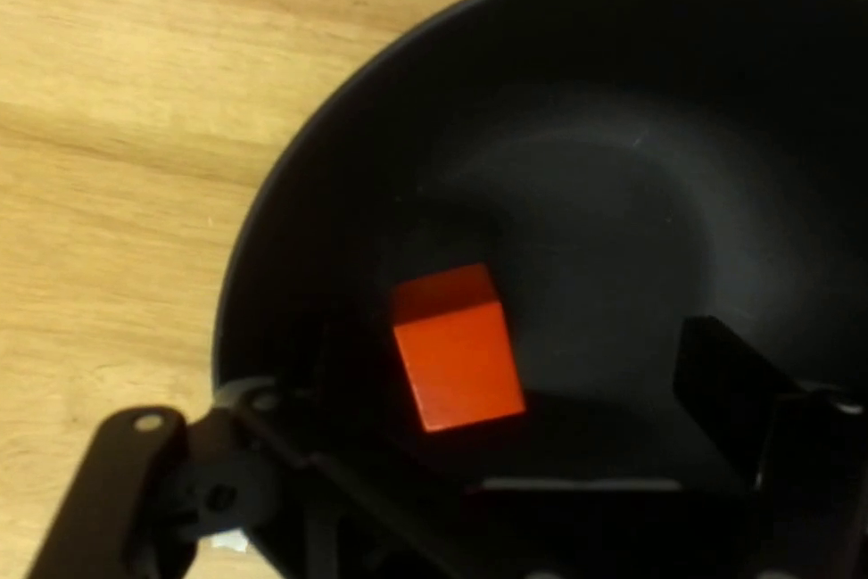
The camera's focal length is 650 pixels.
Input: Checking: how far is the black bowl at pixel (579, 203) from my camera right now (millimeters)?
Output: It's 186 mm away.
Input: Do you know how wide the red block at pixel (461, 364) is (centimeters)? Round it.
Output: About 3 cm, judging by the image.
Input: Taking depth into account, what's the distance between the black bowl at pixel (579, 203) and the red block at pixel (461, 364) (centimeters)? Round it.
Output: The distance is about 6 cm.
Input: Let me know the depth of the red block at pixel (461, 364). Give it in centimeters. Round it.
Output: 17 cm.
